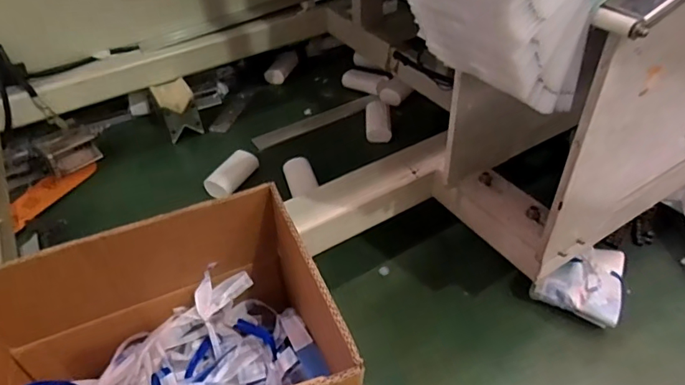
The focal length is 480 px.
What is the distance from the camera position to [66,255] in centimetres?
50.8

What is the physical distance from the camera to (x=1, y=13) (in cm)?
110.4

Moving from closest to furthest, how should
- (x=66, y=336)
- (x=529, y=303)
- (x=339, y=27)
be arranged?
(x=66, y=336), (x=529, y=303), (x=339, y=27)

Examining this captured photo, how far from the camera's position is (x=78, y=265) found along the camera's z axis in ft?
1.710

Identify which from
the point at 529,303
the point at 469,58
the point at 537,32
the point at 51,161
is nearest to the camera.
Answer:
the point at 537,32

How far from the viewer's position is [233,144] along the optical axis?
1.315 meters

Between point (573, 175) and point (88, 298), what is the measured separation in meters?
0.583

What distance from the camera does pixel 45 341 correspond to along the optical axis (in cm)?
56.0

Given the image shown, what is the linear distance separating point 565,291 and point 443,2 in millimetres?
593

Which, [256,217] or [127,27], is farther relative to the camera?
[127,27]

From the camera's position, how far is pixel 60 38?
1.201 meters

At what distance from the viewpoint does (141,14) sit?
128.2 cm

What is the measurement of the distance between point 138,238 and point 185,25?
1.007m

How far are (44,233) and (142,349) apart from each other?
628mm

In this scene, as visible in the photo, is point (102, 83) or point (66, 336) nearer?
point (66, 336)

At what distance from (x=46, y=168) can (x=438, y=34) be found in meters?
1.112

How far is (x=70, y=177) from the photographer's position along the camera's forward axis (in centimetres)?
121.8

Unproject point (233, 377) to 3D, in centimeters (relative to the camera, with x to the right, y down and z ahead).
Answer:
(-13.2, 22.4, 58.2)

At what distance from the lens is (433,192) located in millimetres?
888

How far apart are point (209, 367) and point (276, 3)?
1123 millimetres

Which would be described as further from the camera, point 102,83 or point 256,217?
point 102,83

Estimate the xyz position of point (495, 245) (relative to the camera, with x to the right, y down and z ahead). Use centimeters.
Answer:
(25.8, 9.0, 80.9)

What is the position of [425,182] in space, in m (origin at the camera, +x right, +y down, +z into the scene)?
(0.152, -0.019, 0.875)
